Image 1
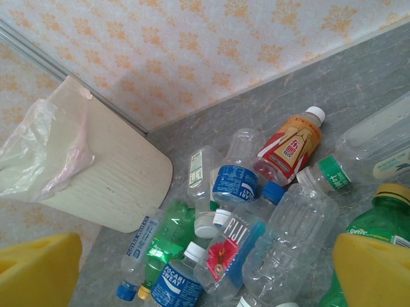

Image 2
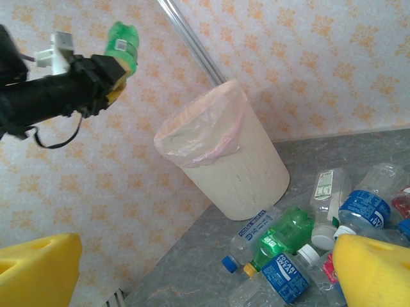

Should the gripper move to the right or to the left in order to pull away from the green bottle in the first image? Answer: Left
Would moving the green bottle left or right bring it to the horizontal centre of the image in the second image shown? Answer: Left
